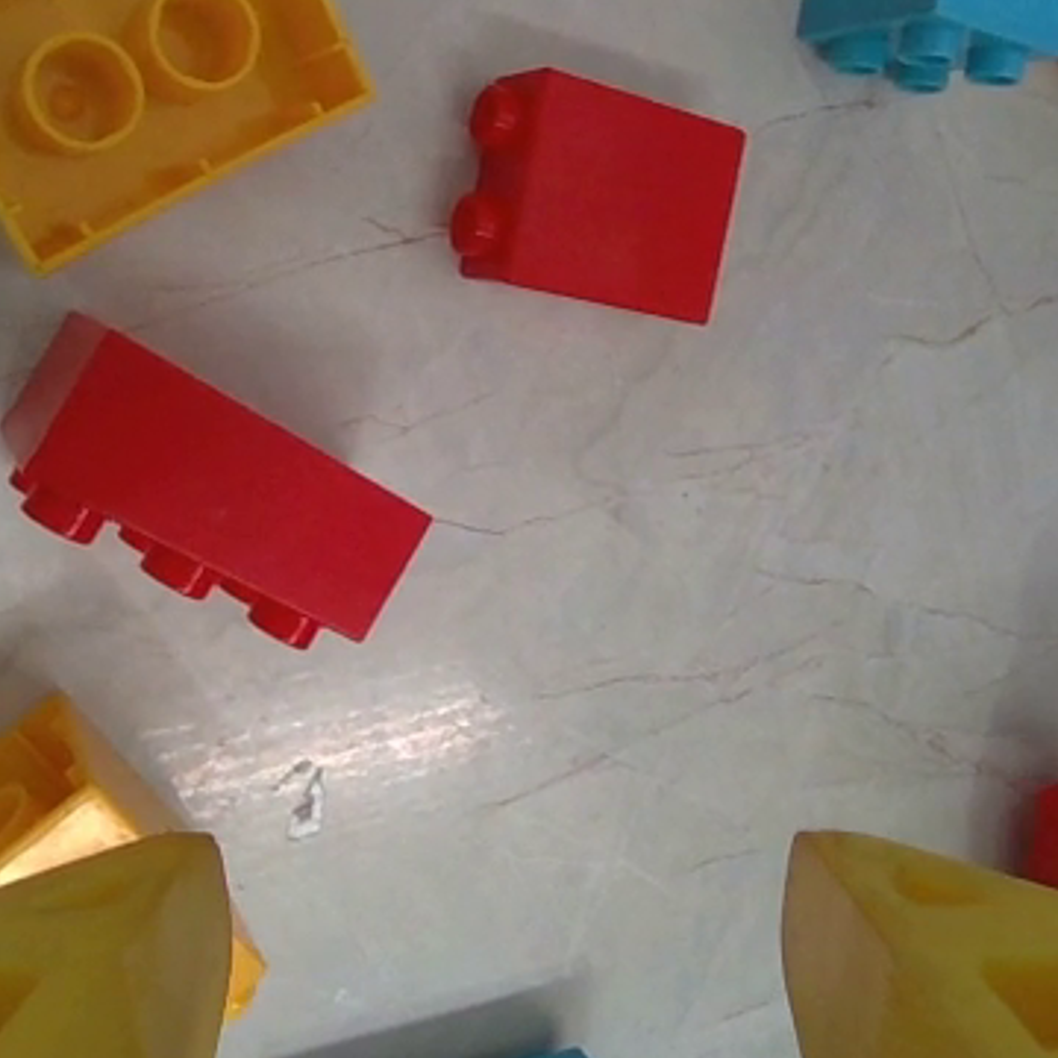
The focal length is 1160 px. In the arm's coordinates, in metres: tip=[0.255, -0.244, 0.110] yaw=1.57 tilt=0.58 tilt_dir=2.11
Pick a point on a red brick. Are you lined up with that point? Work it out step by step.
Red brick: pixel (221, 483)
Spot straight below the gripper: (194, 609)
Offset right in the picture ≈ -0.004 m
Offset up in the picture ≈ 0.024 m
Picture right, in the arm's axes = (cos(yaw), sin(yaw)) = (cos(1.57), sin(1.57)) = (0.001, 1.000)
Picture up, in the arm's axes = (-sin(yaw), cos(yaw)) = (-1.000, 0.001)
Move = offset right × picture right + offset up × picture up = -0.004 × (0.001, 1.000) + 0.024 × (-1.000, 0.001) = (-0.024, -0.004) m
Target = tip + move = (0.255, -0.244) + (-0.024, -0.004) = (0.231, -0.248) m
Distance to move = √((-0.024)² + (-0.004)²) = 0.024 m
Lined up (within 0.02 m)? 0.024 ≥ 0.02, so no
